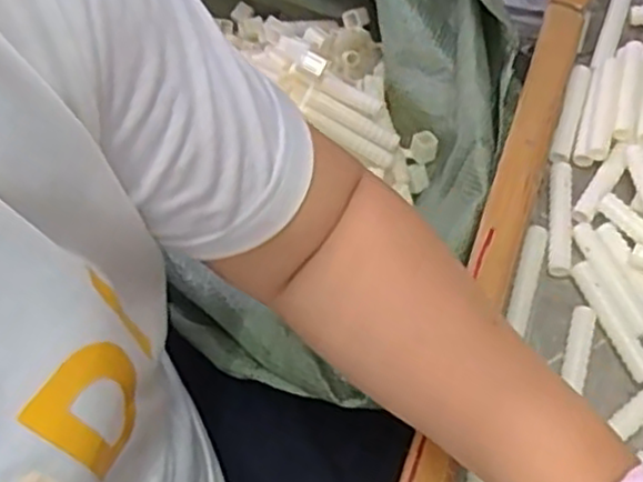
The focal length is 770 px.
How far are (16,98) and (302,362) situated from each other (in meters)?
0.269

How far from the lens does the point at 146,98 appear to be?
0.888ft

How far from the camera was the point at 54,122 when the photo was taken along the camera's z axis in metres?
0.238

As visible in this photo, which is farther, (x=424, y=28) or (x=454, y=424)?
(x=424, y=28)

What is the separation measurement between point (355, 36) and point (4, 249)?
2.020 feet

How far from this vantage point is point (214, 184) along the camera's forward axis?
12.46 inches

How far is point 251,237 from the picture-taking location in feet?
1.124

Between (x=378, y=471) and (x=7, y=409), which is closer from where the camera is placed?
(x=7, y=409)

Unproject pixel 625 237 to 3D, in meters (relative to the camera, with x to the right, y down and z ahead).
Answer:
(0.191, -0.002, 0.479)

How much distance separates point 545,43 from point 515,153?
0.327 feet

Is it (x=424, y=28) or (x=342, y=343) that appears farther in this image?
(x=424, y=28)

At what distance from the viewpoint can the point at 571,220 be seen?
1.616 ft

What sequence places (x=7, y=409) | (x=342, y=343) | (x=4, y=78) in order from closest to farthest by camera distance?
(x=4, y=78) < (x=7, y=409) < (x=342, y=343)

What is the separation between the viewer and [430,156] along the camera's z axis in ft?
2.153

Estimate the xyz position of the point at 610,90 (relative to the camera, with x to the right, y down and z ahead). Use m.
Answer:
(0.202, -0.105, 0.533)

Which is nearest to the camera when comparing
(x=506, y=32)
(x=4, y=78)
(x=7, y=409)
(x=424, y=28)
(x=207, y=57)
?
(x=4, y=78)

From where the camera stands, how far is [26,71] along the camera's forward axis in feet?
0.740

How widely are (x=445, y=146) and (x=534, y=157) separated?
0.537ft

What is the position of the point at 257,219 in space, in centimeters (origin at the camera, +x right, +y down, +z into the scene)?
(-2.8, -0.9, 33.7)

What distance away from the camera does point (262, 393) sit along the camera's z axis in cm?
51.4

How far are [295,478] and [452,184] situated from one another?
0.237 meters

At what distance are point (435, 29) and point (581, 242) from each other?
0.828ft

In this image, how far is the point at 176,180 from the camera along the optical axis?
30.3 centimetres
